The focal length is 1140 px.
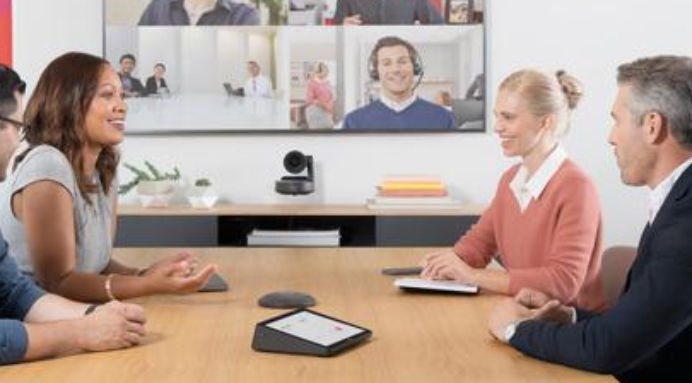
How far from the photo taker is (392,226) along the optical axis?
4751 mm

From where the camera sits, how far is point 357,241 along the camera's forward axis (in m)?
4.81

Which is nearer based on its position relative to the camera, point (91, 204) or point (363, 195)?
point (91, 204)

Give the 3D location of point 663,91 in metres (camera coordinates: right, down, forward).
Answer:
(0.67, -0.21, 2.42)

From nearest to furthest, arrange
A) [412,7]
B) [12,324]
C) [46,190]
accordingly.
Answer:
[12,324], [46,190], [412,7]

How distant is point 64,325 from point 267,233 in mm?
2448

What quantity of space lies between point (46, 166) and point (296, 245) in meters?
1.93

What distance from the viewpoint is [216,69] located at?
16.4 feet

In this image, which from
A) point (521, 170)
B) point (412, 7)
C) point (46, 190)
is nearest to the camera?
point (46, 190)

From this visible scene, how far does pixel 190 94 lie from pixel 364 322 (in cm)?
262

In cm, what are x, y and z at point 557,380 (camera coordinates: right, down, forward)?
(39, 35, 211)

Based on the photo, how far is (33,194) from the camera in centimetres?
284

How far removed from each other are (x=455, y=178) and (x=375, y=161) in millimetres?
367

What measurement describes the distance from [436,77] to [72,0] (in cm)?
164

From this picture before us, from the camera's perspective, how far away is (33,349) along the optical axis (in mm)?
2224

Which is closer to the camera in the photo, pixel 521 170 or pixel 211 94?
pixel 521 170

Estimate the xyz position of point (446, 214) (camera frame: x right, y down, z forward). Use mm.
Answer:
(413, 95, 4688)

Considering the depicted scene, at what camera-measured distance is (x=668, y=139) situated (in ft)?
7.95

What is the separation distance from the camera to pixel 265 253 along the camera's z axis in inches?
149

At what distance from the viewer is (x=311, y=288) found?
3.07m

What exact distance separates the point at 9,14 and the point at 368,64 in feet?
5.21

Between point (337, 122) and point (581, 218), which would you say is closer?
point (581, 218)

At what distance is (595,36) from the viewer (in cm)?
504
